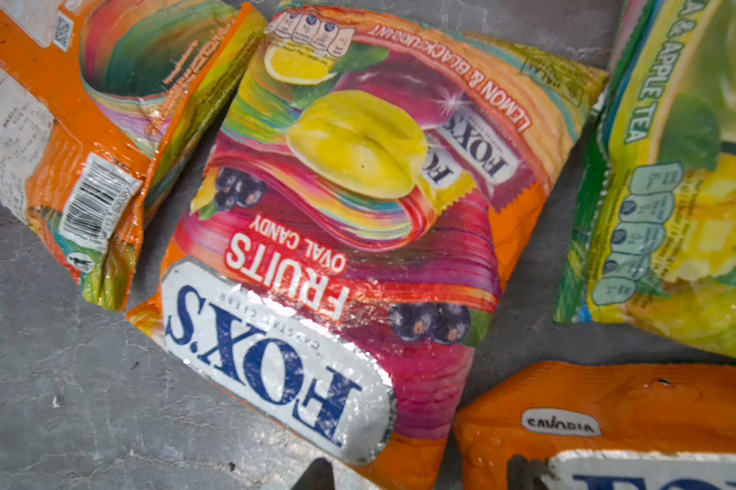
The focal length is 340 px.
In image coordinates where y increases downward, which object has the smaller y value: the green packet at (728, 227) or the orange snack packet at (714, 478)?
A: the orange snack packet
B: the green packet
-> B
Would tapping the orange snack packet at (714, 478) from the left move it closer to the middle of the image?
A: yes
B: no
-> B
